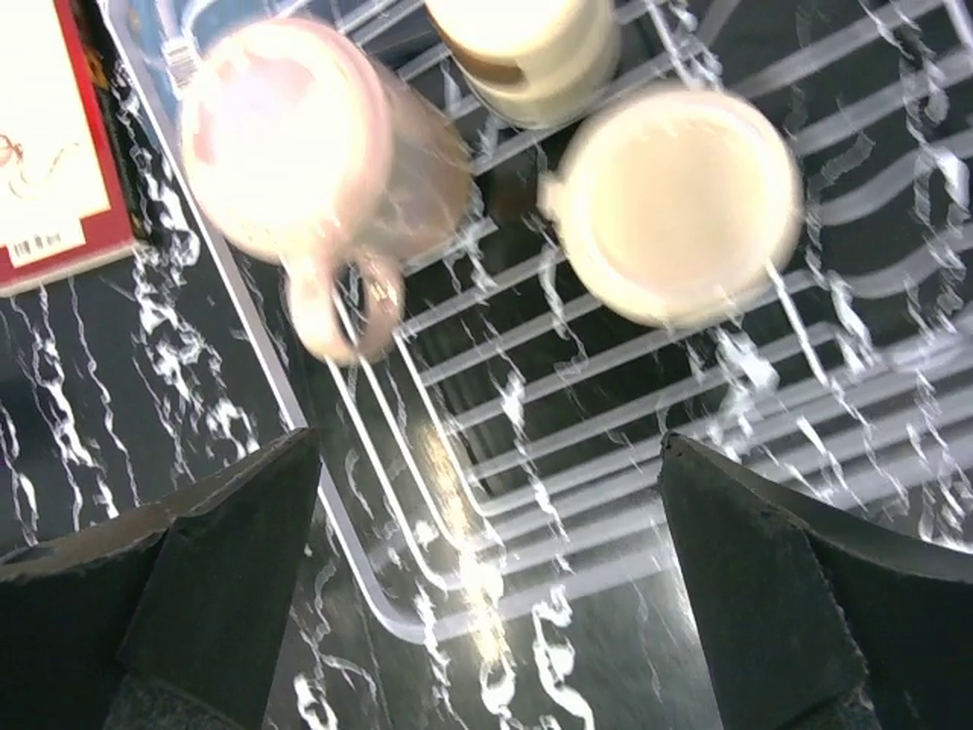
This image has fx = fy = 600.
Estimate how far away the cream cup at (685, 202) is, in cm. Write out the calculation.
Actual size ≈ 8.3 cm
Endpoints: (572, 264), (787, 147)
Size in pixels = √((787 − 572)² + (264 − 147)²) = 245 px
Distance from the camera = focal length × actual size / size in pixels = 600 × 8.3 / 245 = 20.3 cm
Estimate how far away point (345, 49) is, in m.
0.199
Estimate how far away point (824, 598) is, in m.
0.076
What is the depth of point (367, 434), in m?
0.363
